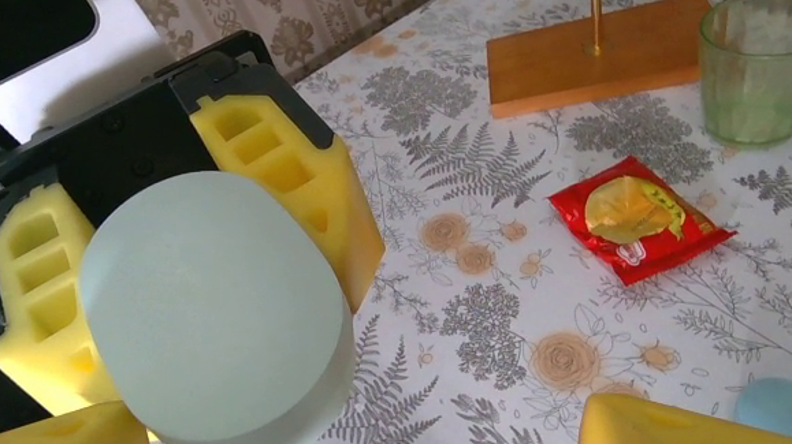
Seen from the wrist camera, if the gripper carried a box over to the red packet located at 636,215, which way would the gripper move, left or right?
Right.
Annotating this image, I draw a line starting at the gripper and ending at the red packet located at 636,215. Does it head left or right?
Right.
